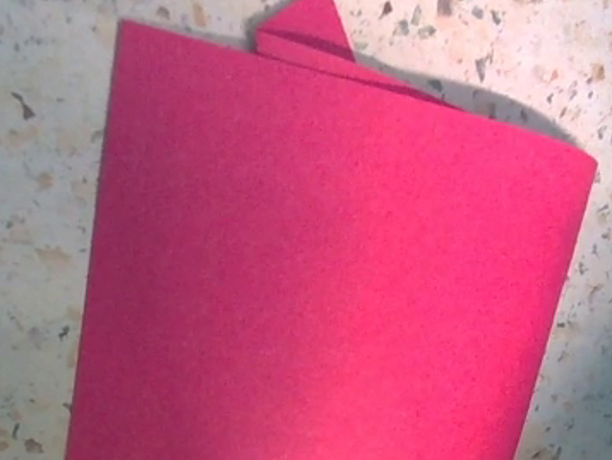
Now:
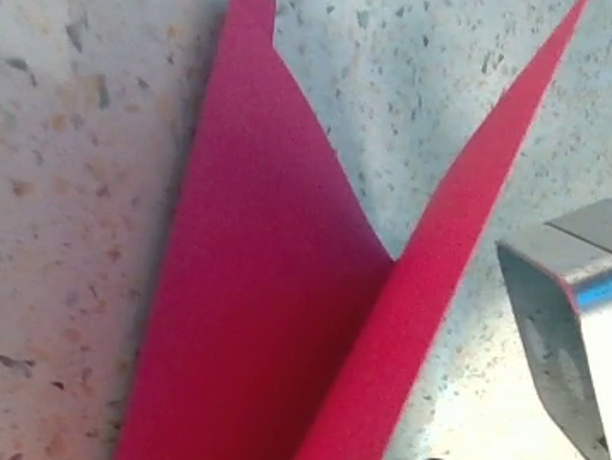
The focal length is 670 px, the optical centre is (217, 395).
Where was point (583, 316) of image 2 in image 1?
out of view
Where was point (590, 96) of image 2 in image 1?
out of view
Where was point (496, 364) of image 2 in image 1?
out of view
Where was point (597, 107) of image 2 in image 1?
out of view
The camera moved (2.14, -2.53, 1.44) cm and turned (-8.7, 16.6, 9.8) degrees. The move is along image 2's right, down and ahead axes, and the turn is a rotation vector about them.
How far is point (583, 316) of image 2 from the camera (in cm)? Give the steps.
In image 1: out of view, so can't triangulate
Depth ~ 10.3 cm
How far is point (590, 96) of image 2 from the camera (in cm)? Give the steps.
In image 1: out of view, so can't triangulate
Depth ~ 24.8 cm
